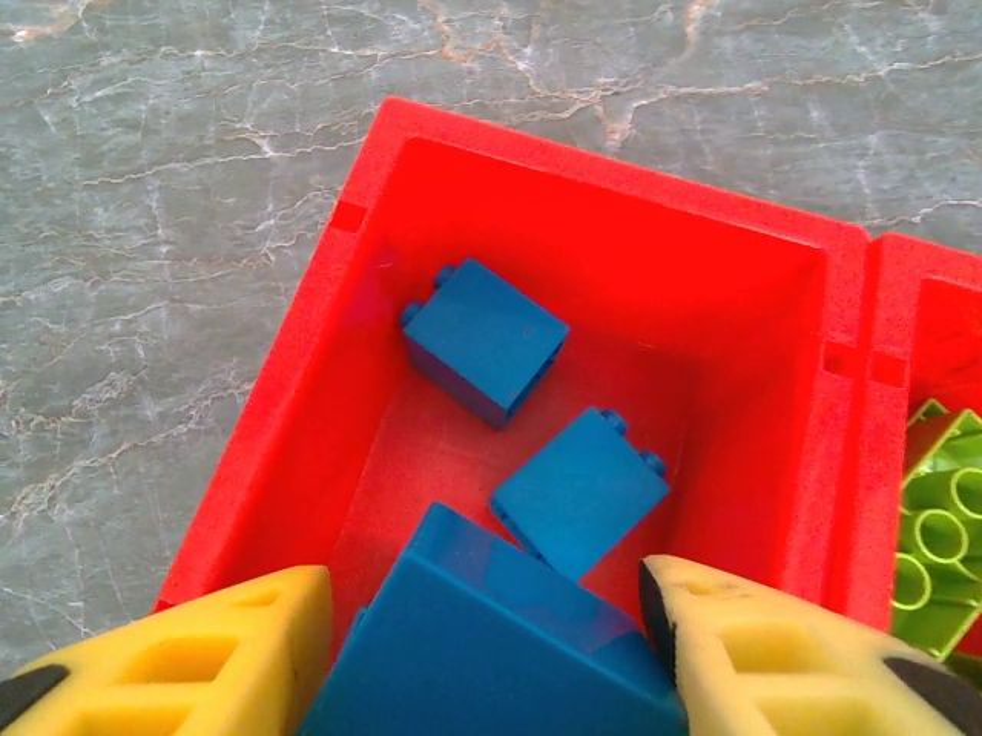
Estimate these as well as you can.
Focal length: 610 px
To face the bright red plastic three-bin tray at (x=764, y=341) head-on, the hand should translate 71 mm to the right and 10 mm up.
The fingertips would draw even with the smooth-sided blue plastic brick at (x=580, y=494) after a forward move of 63 mm.
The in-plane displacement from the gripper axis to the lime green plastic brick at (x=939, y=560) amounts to 110 mm to the right and 34 mm down.
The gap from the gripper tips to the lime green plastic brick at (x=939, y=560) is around 123 mm.
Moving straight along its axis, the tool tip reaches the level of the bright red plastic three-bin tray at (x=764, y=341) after 76 mm.
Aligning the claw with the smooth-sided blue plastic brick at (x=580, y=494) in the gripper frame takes 24 mm to the right and 29 mm down.
